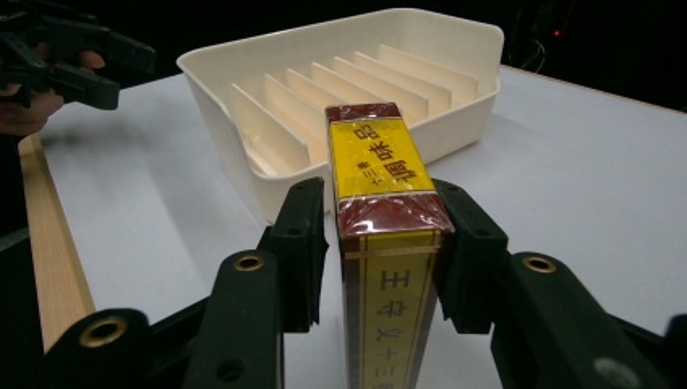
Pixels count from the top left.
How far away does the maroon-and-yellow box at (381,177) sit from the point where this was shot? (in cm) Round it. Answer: 9 cm
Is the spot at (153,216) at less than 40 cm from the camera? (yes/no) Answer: yes
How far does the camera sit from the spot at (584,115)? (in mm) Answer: 353 mm
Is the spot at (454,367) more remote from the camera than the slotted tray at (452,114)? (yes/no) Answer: no
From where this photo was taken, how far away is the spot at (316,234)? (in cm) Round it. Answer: 8 cm
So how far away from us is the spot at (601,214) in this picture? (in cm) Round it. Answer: 24 cm
